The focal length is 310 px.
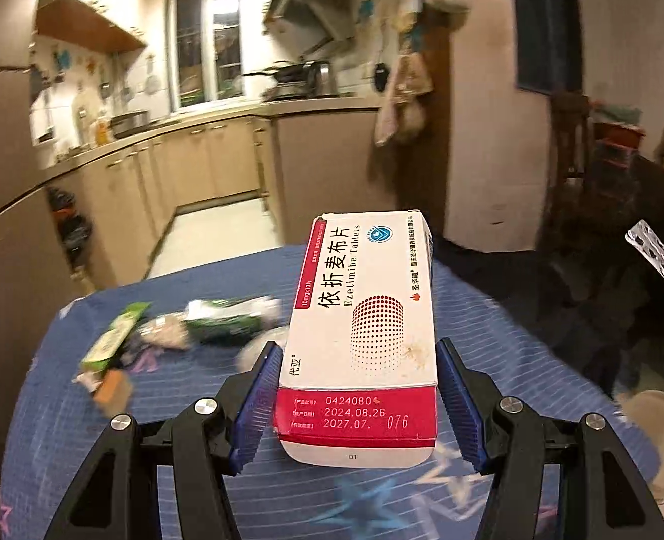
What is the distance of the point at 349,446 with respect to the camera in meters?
0.090

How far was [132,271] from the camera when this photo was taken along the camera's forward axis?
131.7 cm

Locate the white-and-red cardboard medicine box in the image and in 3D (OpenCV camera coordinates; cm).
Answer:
[362,338], at (1.1, 2.6, 11.4)

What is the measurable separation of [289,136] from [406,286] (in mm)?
1094

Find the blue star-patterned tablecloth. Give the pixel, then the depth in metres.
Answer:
(307, 513), 0.194 metres

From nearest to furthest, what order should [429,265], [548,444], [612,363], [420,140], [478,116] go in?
[548,444]
[429,265]
[612,363]
[478,116]
[420,140]

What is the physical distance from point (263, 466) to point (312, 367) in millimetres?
194

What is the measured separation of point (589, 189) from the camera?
116.9cm

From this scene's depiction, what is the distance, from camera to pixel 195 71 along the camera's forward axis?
2311 millimetres

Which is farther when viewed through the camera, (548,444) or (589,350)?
(589,350)

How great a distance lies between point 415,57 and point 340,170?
1.757 feet

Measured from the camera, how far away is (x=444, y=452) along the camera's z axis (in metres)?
0.232

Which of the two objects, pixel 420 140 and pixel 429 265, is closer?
pixel 429 265

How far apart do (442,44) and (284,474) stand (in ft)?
3.728

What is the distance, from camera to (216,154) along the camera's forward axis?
7.642 ft

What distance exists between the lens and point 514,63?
0.856 meters

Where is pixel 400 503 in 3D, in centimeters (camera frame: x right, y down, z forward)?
(5.2, 19.2, 19.6)

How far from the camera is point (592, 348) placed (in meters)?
0.649

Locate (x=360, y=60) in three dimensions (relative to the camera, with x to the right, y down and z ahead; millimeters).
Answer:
(131, -1123, 1381)
